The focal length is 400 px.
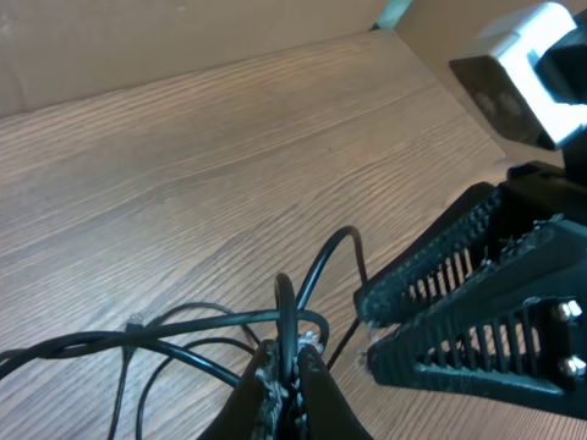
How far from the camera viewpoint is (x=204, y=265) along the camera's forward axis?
46.0 centimetres

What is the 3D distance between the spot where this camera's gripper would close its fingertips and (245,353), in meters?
0.356

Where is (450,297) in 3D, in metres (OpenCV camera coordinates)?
(0.052, 0.026, 0.131)

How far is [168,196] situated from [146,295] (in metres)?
0.126

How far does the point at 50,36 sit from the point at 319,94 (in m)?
0.401

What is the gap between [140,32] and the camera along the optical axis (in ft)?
1.577

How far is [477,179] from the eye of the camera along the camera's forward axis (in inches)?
28.94

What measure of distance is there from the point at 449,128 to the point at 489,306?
0.726m

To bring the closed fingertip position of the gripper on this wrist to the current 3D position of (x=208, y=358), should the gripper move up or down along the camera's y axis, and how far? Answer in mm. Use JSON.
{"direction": "down", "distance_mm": 111}

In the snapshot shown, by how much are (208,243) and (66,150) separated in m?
0.198

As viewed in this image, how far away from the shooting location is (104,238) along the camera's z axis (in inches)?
17.01

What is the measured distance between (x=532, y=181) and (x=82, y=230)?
421 mm

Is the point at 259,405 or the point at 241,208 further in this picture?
the point at 241,208

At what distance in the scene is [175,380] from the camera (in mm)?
392

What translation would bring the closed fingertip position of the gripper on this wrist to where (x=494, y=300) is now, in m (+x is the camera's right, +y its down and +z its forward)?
(0.064, -0.009, 0.029)

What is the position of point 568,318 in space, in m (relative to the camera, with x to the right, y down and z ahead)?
(0.085, 0.031, 0.122)

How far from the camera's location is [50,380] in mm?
354

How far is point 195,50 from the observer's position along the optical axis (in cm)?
56.3

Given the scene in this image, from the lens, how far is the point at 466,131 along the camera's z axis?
0.797 m

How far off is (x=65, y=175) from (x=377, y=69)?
23.42 inches

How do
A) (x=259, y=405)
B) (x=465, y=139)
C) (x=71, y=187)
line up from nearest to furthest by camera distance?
(x=259, y=405)
(x=71, y=187)
(x=465, y=139)

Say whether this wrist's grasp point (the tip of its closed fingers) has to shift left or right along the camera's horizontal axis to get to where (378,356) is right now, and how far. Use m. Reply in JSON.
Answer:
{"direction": "right", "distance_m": 0.030}

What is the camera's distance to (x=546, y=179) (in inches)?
6.47

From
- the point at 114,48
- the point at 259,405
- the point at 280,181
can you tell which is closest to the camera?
the point at 259,405

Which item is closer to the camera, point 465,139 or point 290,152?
point 290,152

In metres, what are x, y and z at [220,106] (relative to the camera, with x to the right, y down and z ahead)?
(-0.107, -0.166, 0.584)

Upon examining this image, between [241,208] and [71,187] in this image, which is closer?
[71,187]
